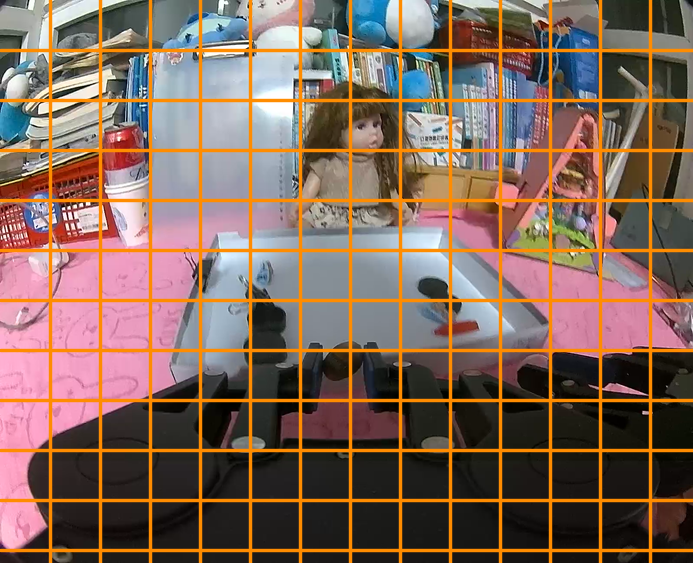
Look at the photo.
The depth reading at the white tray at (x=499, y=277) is 314mm.
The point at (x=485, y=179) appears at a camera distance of 576mm.
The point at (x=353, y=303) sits 312mm from the camera.
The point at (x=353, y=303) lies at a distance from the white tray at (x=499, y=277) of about 156mm.
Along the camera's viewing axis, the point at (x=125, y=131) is 334mm out.
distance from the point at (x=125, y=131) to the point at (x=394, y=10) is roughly 495mm
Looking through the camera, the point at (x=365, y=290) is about 334mm away.
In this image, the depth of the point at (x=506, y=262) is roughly 426mm.
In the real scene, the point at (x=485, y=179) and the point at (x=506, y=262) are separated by 230mm, point to point.
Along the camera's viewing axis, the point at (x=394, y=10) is 439mm out.
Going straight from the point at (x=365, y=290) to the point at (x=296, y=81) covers 365mm.
